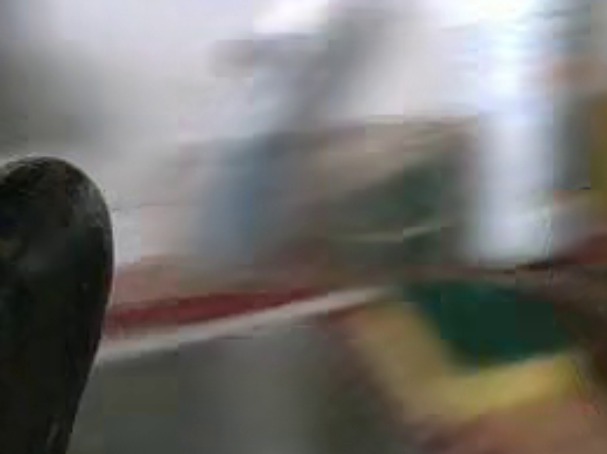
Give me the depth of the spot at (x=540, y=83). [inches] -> approx. 26.2in
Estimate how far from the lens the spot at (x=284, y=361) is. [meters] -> approx. 0.595m
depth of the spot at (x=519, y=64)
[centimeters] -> approx. 62.8cm
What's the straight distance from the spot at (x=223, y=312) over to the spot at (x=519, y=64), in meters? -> approx. 0.256m
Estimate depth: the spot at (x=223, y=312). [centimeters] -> approx. 61.1cm
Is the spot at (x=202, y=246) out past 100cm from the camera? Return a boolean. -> false
